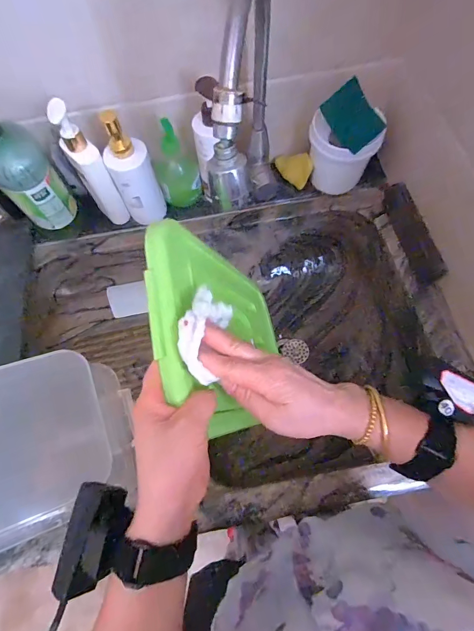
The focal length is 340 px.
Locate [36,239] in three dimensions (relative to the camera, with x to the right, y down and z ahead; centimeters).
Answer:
(-40.4, -15.4, 67.8)

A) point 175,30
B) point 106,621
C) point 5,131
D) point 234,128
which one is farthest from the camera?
point 175,30

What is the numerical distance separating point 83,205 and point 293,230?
1.477ft

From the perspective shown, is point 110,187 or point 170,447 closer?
point 170,447

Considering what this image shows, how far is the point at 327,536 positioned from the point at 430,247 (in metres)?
0.513

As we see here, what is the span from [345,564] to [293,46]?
39.45 inches

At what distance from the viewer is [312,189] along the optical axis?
711 mm

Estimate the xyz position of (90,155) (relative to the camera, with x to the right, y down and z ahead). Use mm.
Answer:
(-244, -269, 563)

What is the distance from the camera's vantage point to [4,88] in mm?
783

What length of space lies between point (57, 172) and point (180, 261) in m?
0.408

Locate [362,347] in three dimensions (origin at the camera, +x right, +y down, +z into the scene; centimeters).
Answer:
(28.0, 7.2, 75.2)

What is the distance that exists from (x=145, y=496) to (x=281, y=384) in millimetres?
131

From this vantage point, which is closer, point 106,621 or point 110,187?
point 106,621

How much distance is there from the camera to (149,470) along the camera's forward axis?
0.796 feet

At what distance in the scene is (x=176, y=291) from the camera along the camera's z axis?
316 millimetres

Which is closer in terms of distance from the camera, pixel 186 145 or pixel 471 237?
pixel 471 237

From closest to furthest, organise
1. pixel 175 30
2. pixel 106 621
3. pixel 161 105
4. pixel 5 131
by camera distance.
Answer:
1. pixel 106 621
2. pixel 5 131
3. pixel 161 105
4. pixel 175 30

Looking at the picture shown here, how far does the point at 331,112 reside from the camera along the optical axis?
0.582m

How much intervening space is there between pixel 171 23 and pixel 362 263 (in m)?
0.617

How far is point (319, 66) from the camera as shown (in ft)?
2.584

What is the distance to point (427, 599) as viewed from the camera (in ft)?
0.641

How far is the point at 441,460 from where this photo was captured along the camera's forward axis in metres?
0.276

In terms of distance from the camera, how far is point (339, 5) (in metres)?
0.694
